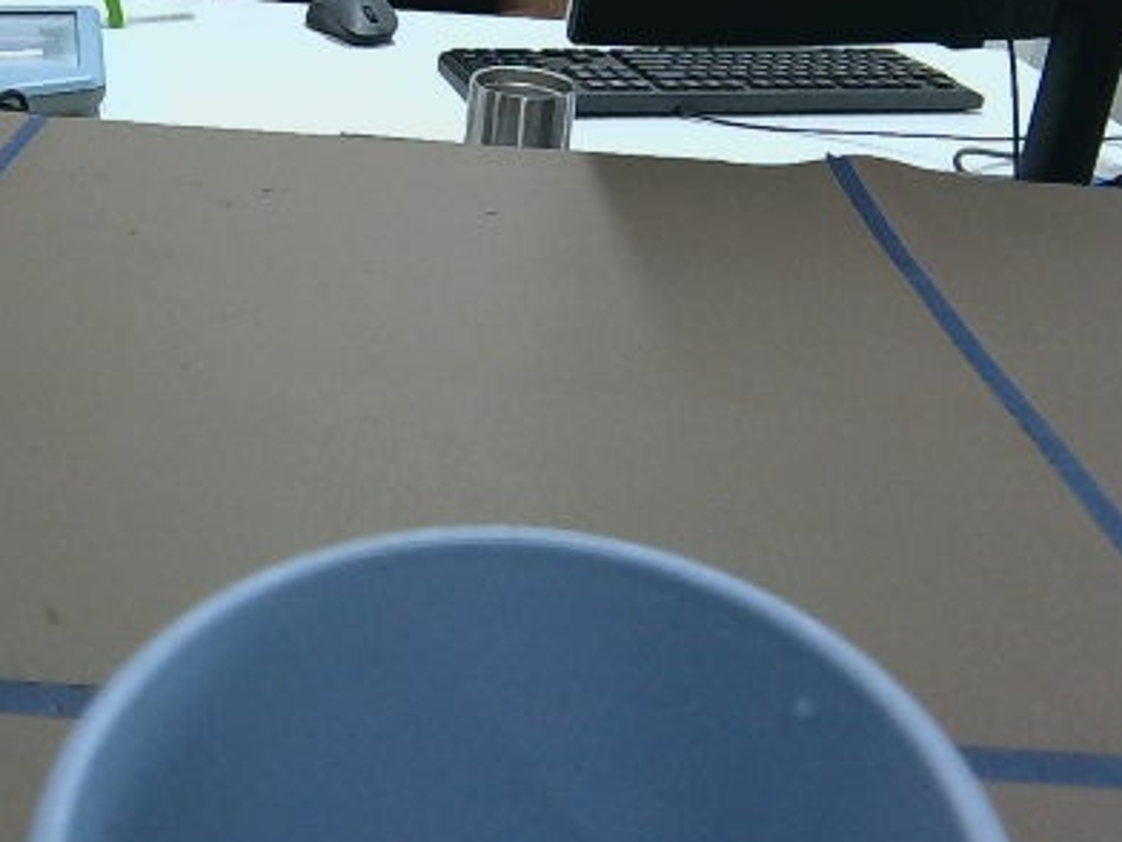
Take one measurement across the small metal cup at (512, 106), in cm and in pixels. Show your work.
Real size ≈ 5.6 cm
Edges: (466, 104), (572, 110)
Apparent size = √((572 - 466)² + (110 - 104)²) = 106 px
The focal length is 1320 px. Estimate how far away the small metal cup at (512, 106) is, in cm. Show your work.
Distance from the camera = focal length · real size / apparent size = 1320 · 5.6 / 106 = 69.7 cm
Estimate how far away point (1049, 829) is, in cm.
28.3
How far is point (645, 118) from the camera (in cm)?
105.6
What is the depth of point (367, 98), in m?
1.056
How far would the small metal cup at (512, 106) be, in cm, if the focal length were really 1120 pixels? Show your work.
Distance from the camera = focal length · real size / apparent size = 1120 · 5.6 / 106 = 59.2 cm
